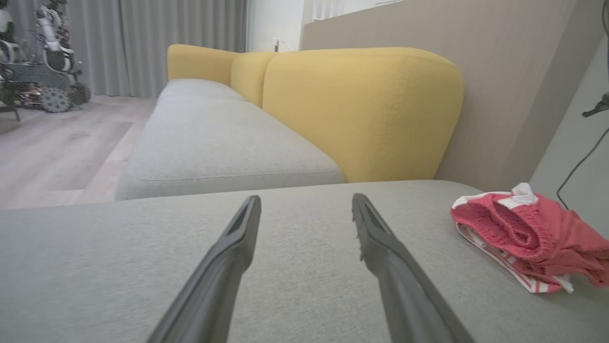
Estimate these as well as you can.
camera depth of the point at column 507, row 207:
28.9 centimetres
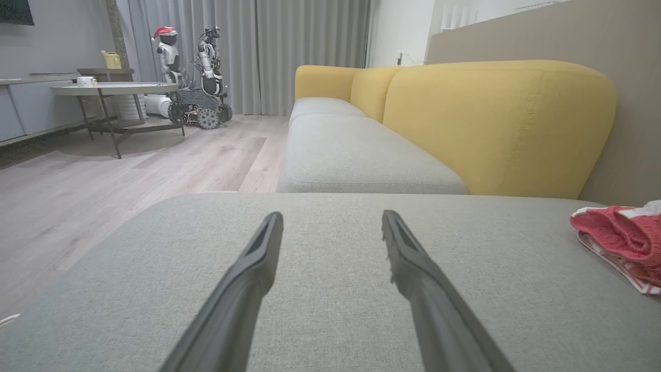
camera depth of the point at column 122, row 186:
128.1 centimetres
